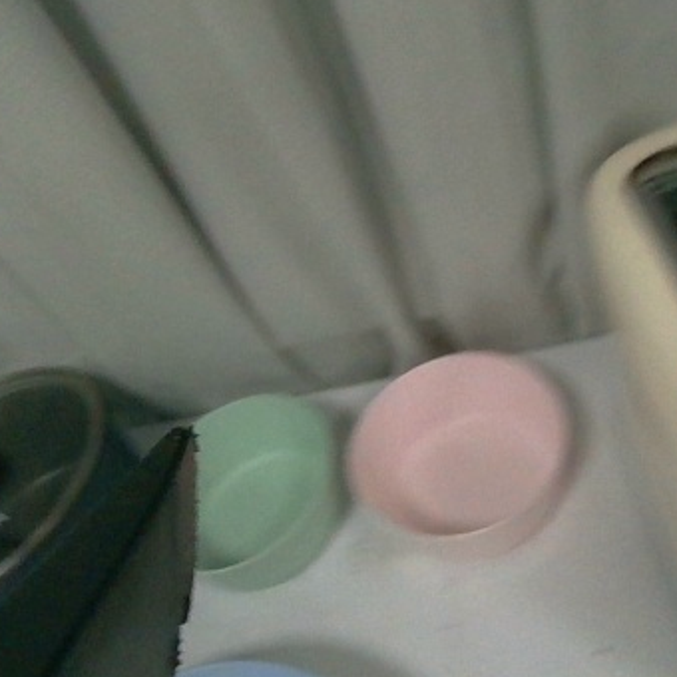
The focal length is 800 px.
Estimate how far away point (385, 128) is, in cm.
36.5
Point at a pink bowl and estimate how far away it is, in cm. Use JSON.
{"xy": [460, 447], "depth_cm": 45.1}
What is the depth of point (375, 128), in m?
0.372
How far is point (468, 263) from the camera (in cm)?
42.8
